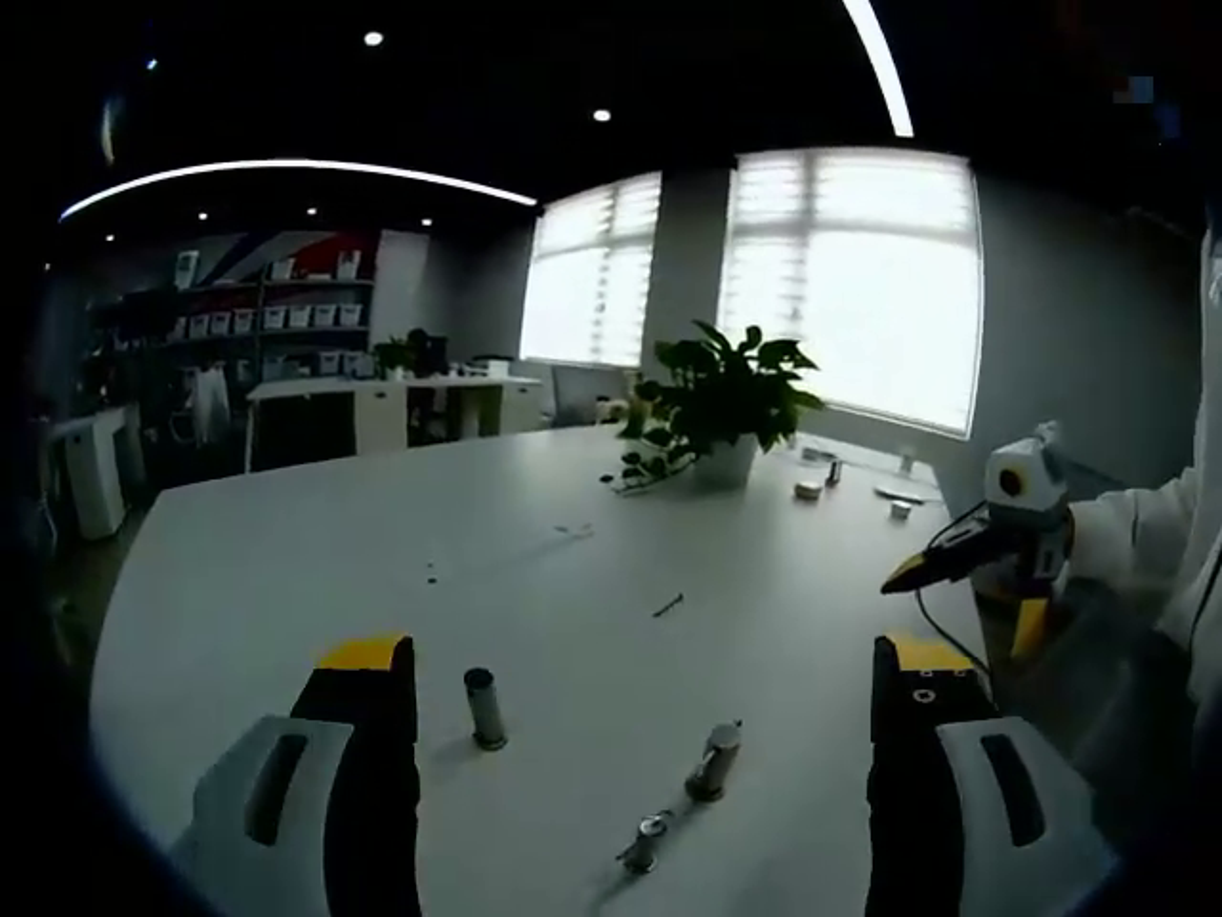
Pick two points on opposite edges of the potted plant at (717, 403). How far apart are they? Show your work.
Actual span ≈ 35.9 cm
Edges: (649, 406), (819, 400)
Apparent span = √((819 − 649)² + (406 − 400)²) = 170 px
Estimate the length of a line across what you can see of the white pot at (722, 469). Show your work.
Actual span ≈ 12.5 cm
Edges: (695, 462), (751, 462)
Apparent span = 751 − 695 = 56 px
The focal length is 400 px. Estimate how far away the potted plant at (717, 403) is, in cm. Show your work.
Depth = focal length × actual span ÷ apparent span = 400 × 35.9 ÷ 170 = 84.5 cm
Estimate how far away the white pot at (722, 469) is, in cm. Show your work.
Depth = focal length × actual span ÷ apparent span = 400 × 12.5 ÷ 56 = 89.3 cm
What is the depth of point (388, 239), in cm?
390.2
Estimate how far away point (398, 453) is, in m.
0.846
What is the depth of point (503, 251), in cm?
426.9
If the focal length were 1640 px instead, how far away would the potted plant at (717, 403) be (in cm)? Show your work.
Depth = focal length × actual span ÷ apparent span = 1640 × 35.9 ÷ 170 = 346.3 cm
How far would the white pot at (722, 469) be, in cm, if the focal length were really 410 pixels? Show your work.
Depth = focal length × actual span ÷ apparent span = 410 × 12.5 ÷ 56 = 91.5 cm
